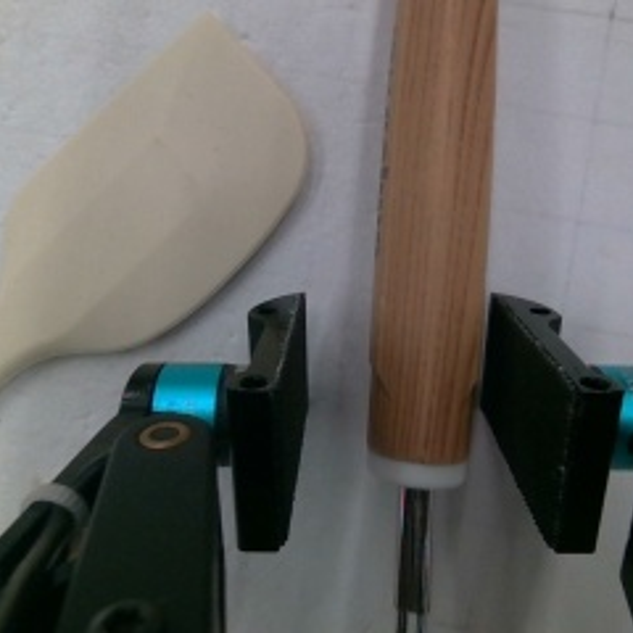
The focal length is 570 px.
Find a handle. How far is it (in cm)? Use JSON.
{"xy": [431, 280], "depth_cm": 8.8}
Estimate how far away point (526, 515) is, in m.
0.109
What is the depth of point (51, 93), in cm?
11.2
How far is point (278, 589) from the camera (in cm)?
11.0
